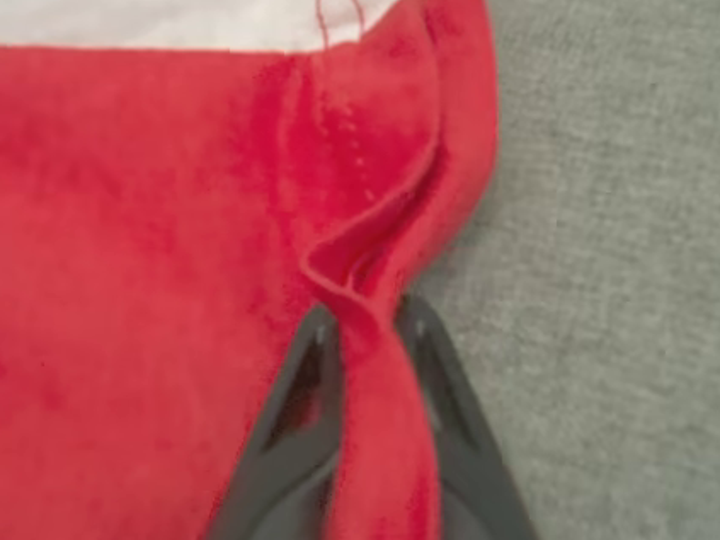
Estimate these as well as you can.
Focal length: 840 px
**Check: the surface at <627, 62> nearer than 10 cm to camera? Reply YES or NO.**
NO

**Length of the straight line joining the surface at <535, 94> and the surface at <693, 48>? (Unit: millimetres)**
My estimate is 29 mm.

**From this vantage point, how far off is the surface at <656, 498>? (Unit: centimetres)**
The surface at <656, 498> sits about 9.1 cm away.

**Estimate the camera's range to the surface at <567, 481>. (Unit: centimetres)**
About 9.2 cm.

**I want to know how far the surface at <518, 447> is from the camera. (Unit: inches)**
About 3.7 in from the camera.

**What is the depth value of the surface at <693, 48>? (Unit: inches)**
Looks like 5.2 in.

